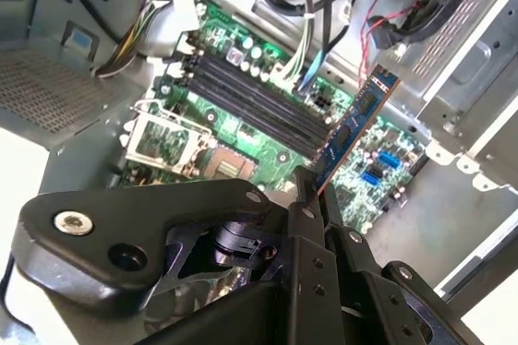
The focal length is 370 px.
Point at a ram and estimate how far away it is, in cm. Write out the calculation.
Pixel: (357, 113)
Endpoints: (315, 181), (388, 72)
Span in the image = √((388 − 315)² + (181 − 72)²) = 131 px
Physical span ≈ 5.1 cm
Depth = focal length × physical span ÷ span in the image = 370 × 5.1 ÷ 131 = 14.4 cm
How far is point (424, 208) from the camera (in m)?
0.325
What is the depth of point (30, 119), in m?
0.206
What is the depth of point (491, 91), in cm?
32.2
